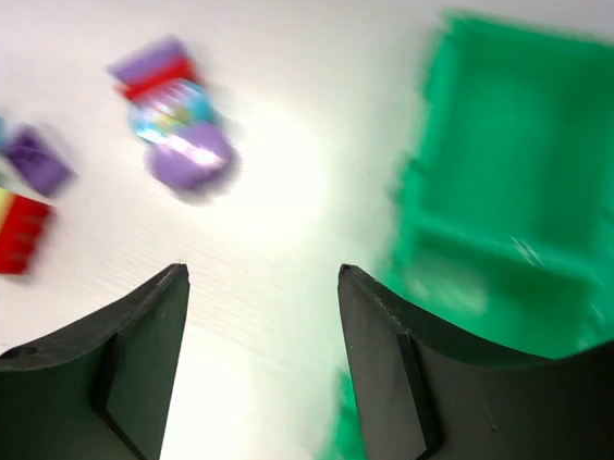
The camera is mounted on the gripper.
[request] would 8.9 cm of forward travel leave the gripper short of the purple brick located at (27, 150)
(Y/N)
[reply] Y
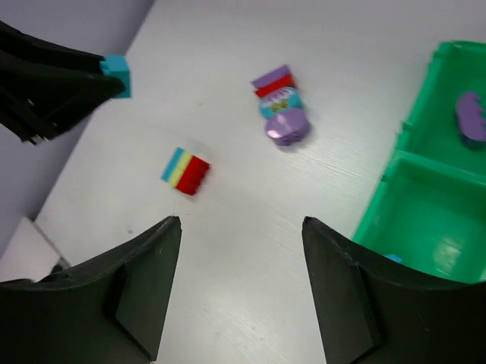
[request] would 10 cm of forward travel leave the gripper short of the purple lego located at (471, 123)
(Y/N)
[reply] Y
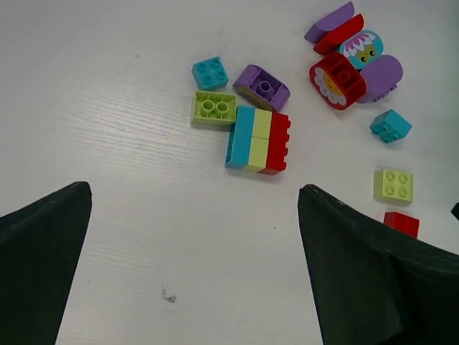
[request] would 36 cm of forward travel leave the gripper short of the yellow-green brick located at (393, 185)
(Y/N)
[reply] N
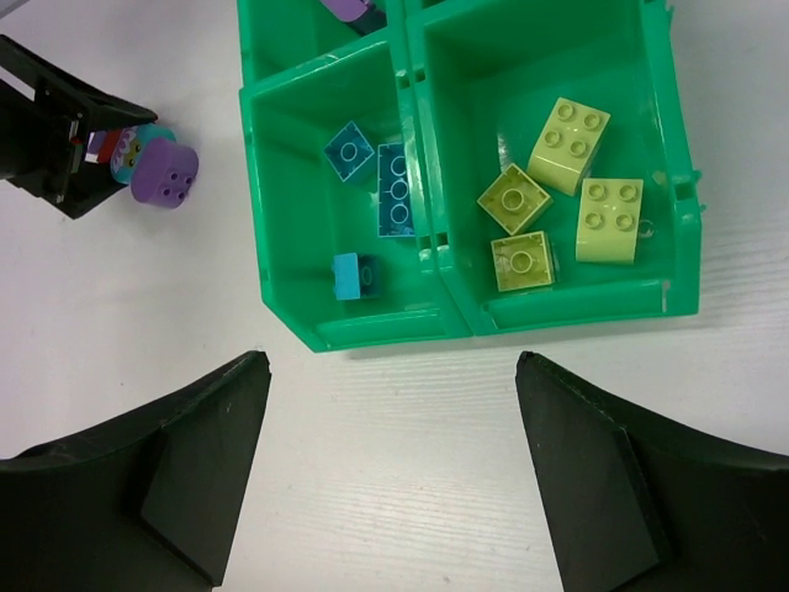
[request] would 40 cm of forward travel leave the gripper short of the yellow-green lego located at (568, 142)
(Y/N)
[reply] N
